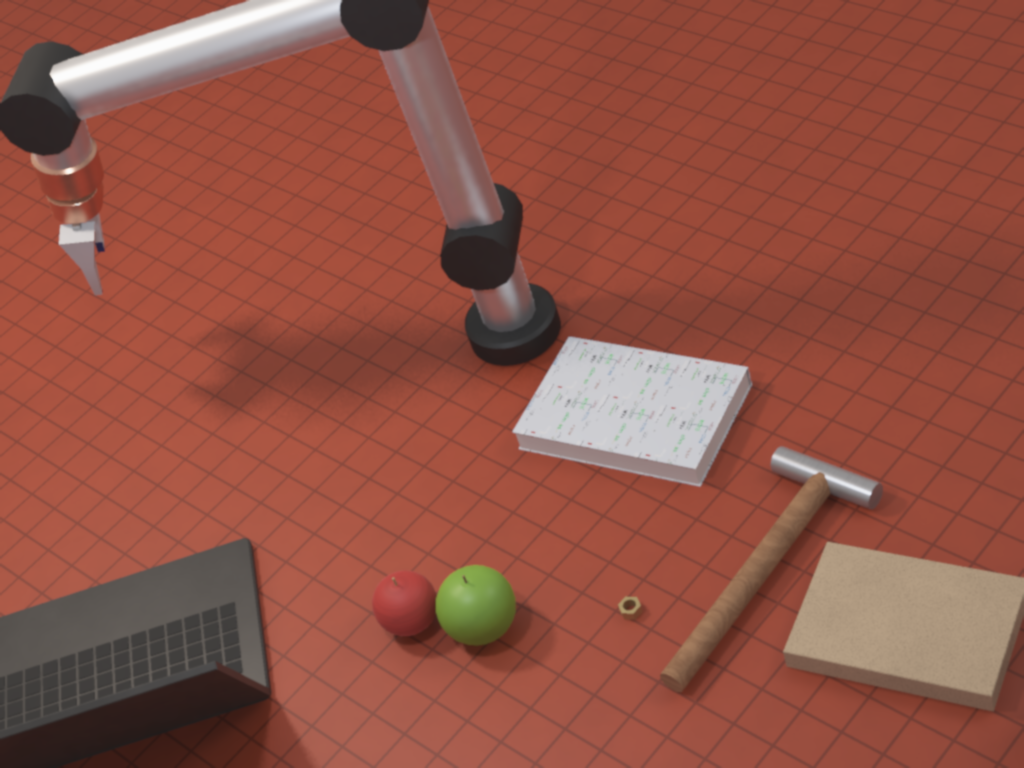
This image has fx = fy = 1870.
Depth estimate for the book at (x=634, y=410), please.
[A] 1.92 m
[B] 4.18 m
A
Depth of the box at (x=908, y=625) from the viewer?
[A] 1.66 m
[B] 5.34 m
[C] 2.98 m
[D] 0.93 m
A
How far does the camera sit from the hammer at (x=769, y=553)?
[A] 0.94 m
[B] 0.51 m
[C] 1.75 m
C
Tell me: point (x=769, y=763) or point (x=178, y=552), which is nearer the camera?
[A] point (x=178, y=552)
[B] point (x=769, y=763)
B
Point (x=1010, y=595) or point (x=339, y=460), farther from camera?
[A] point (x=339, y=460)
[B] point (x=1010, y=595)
A
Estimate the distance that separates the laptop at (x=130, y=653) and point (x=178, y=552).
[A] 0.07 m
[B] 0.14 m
B
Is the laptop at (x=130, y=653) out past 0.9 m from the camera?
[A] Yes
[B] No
A
